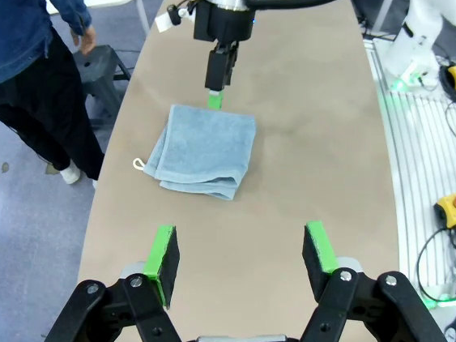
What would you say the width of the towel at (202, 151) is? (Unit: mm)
Looks like 195 mm.
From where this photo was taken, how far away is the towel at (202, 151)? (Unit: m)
The camera is 0.576 m from the towel at (202, 151).
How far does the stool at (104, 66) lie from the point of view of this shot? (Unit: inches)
Roughly 51.9 in.
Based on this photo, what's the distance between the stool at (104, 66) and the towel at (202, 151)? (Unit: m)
About 1.057 m apart.
